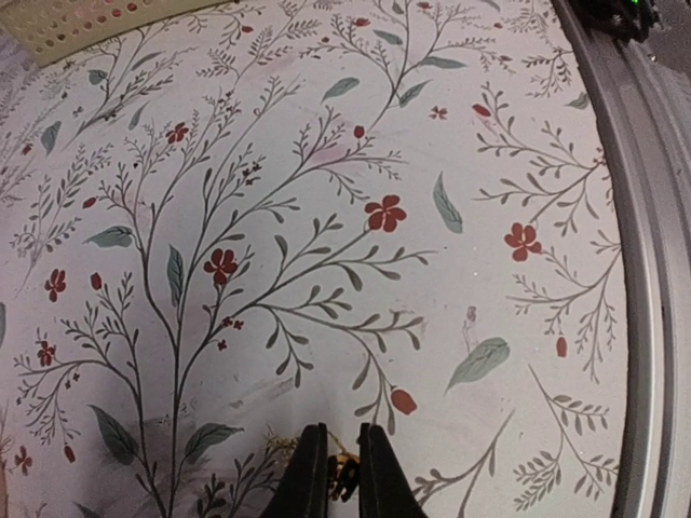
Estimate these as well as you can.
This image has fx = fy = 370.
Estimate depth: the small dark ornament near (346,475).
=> I'd say 114 millimetres.
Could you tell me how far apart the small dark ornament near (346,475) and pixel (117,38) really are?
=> ~348 millimetres
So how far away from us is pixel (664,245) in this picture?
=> It's roughly 146 millimetres from the lens.
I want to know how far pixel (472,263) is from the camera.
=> Roughly 147 millimetres.
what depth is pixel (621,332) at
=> Looks like 131 millimetres.
